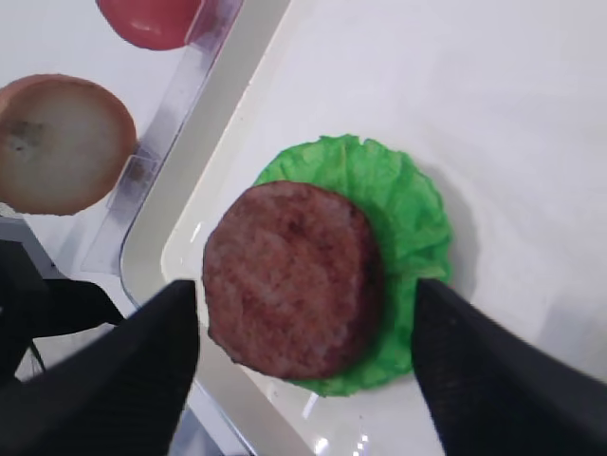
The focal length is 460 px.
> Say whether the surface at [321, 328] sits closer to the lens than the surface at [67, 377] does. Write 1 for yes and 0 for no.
0
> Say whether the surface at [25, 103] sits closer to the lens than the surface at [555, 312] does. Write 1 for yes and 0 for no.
0
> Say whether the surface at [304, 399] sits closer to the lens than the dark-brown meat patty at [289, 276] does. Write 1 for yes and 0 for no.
0
